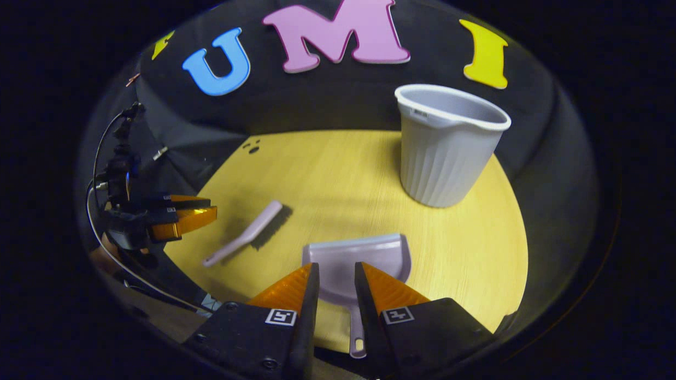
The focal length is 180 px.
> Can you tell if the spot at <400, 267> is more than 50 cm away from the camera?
no
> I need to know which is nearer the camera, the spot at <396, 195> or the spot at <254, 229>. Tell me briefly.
Looks like the spot at <254, 229>.
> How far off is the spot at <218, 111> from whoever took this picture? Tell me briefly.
It's roughly 54.1 cm from the lens.
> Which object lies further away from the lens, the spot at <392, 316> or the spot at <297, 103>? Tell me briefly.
The spot at <297, 103> sits farther back.
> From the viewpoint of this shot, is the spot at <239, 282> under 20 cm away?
no
